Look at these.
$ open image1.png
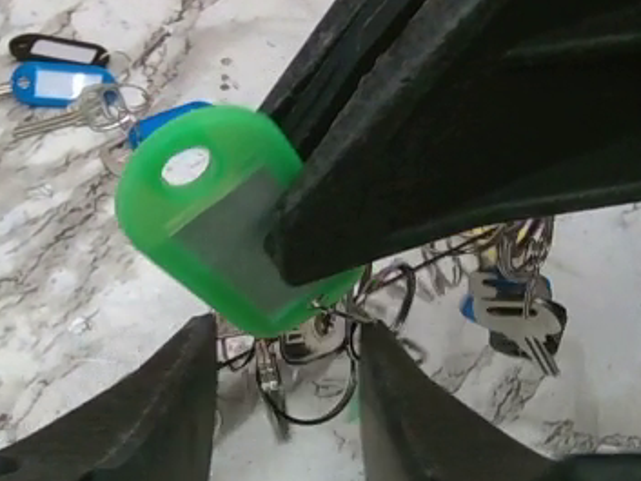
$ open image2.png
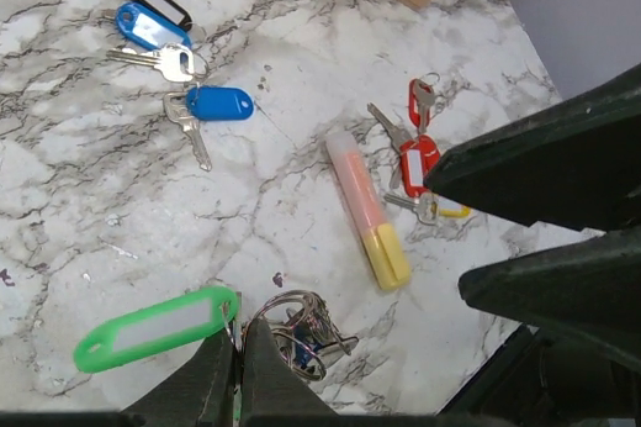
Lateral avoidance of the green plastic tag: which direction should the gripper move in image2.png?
right

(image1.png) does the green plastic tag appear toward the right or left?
left

